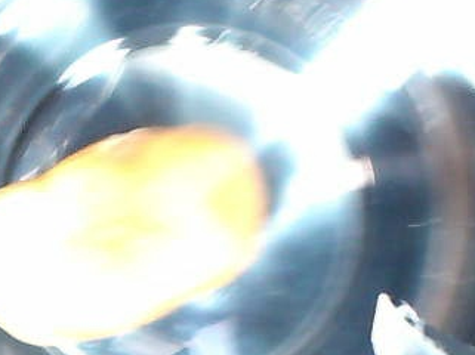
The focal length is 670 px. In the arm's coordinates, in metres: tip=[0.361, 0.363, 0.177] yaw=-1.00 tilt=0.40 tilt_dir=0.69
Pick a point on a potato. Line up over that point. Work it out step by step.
Potato: pixel (80, 252)
Spot straight below the gripper: (167, 287)
Error right in the image ≈ -0.025 m
Error up in the image ≈ 0.010 m
Image right, in the arm's axes = (cos(yaw), sin(yaw)) = (cos(-1.00), sin(-1.00)) = (0.540, -0.841)
Image up, in the arm's axes = (-sin(yaw), cos(yaw)) = (0.841, 0.540)
Move = error right × image right + error up × image up = -0.025 × (0.540, -0.841) + 0.010 × (0.841, 0.540) = (-0.005, 0.026) m
New position = tip + move = (0.361, 0.363) + (-0.005, 0.026) = (0.356, 0.389) m
Distance to move = √((-0.005)² + 0.026²) = 0.026 m
Already lined up (within 0.02 m)? 0.026 ≥ 0.02, so no
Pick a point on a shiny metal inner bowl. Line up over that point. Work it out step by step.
Shiny metal inner bowl: pixel (347, 6)
Spot straight below the gripper: (167, 287)
Error right in the image ≈ 0.055 m
Error up in the image ≈ 0.087 m
Image right, in the arm's axes = (cos(yaw), sin(yaw)) = (cos(-1.00), sin(-1.00)) = (0.540, -0.841)
Image up, in the arm's axes = (-sin(yaw), cos(yaw)) = (0.841, 0.540)
Move = error right × image right + error up × image up = 0.055 × (0.540, -0.841) + 0.087 × (0.841, 0.540) = (0.103, 0.001) m
New position = tip + move = (0.361, 0.363) + (0.103, 0.001) = (0.464, 0.364) m
Distance to move = √(0.103² + 0.001²) = 0.103 m
Already lined up (within 0.02 m)? 0.103 ≥ 0.02, so no
